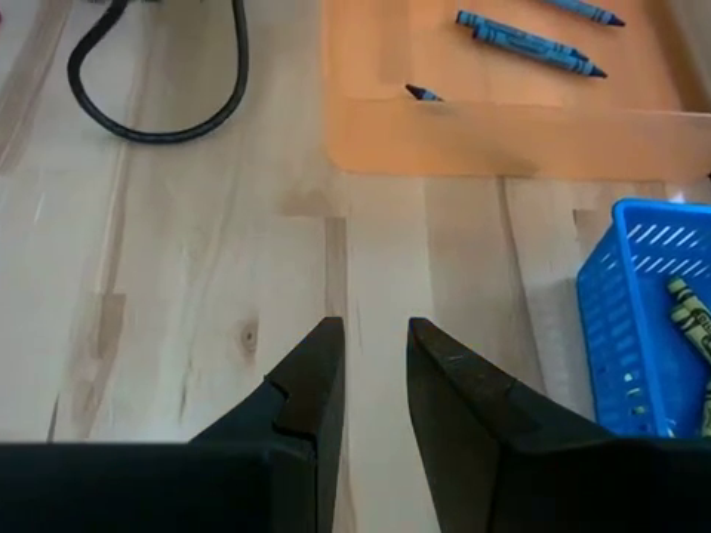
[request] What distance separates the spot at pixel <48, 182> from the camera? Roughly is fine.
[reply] 248mm
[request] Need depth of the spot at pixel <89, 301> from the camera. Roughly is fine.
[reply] 228mm
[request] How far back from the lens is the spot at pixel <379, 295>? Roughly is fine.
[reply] 248mm
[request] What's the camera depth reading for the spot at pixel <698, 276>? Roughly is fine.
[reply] 265mm
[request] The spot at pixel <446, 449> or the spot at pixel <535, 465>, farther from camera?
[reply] the spot at pixel <446, 449>
